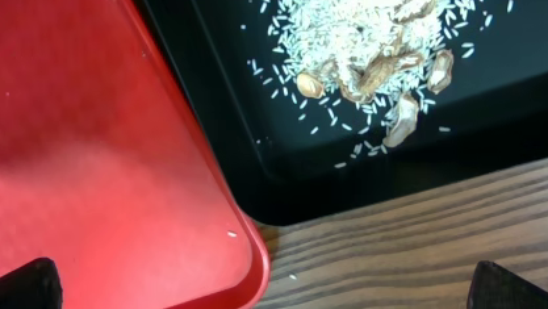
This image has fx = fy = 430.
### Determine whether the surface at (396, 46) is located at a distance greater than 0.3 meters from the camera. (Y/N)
N.

